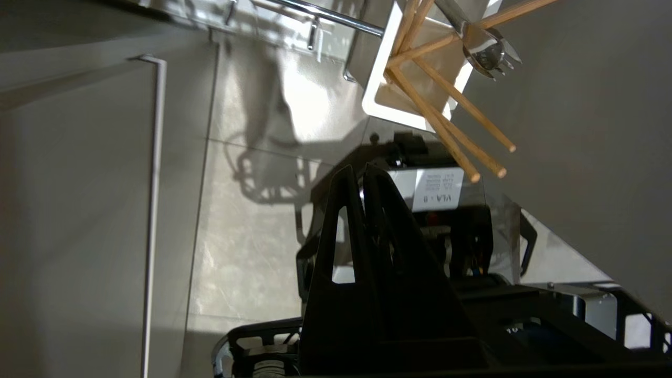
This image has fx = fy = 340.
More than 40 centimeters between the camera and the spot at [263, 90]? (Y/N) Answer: Y
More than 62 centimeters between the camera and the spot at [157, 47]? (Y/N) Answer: N
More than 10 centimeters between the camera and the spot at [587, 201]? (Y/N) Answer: Y
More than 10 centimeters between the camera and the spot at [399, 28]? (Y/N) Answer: Y
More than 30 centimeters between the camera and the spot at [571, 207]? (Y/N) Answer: N
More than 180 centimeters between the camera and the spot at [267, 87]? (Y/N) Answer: N
